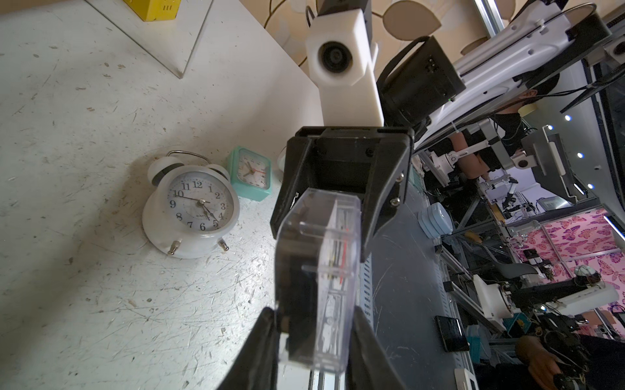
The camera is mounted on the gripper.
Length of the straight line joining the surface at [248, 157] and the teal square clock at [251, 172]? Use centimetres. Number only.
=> 2.2
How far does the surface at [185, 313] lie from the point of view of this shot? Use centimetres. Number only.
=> 21.2
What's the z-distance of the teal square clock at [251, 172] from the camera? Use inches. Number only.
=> 12.0
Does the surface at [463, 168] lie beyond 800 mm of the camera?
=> yes
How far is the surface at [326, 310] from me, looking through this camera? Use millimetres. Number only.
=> 72
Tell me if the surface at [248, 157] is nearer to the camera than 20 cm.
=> no
